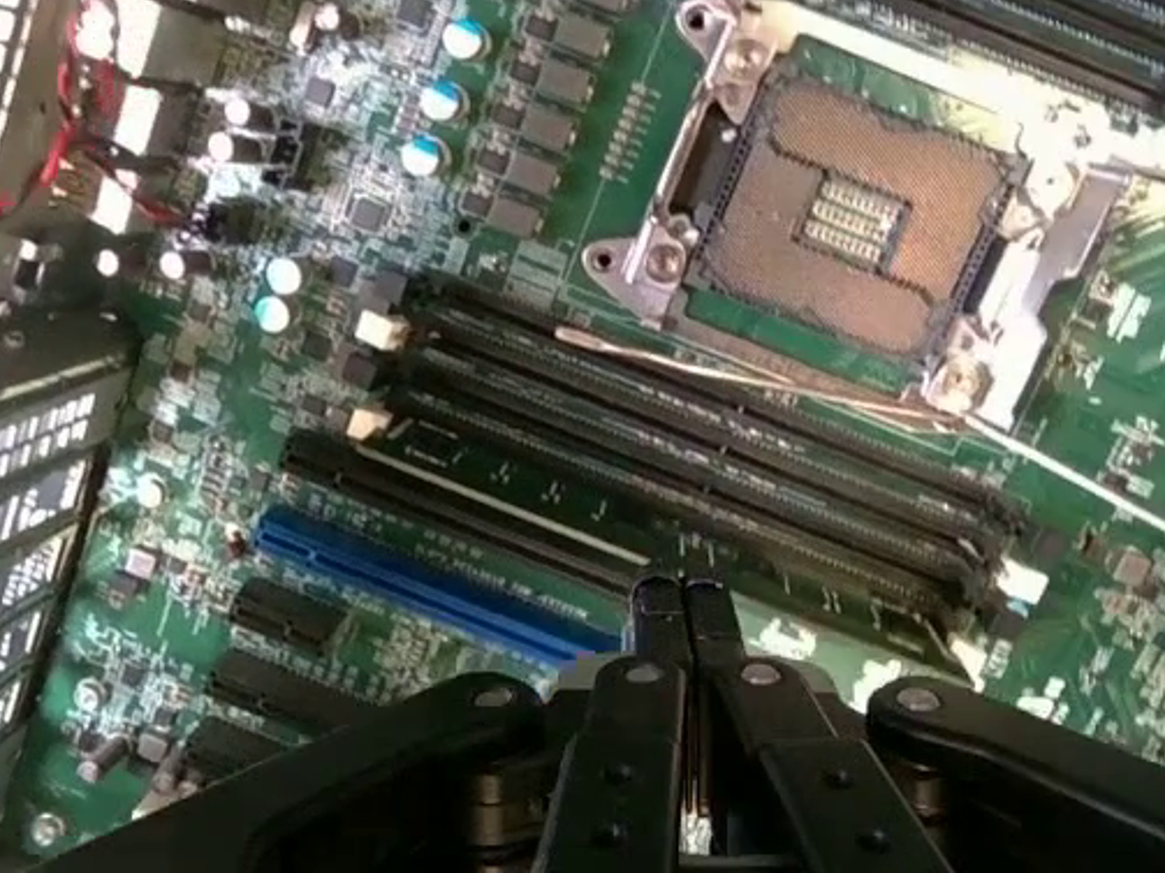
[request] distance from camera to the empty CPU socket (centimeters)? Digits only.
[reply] 20.0
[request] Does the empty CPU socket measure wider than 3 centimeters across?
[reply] yes
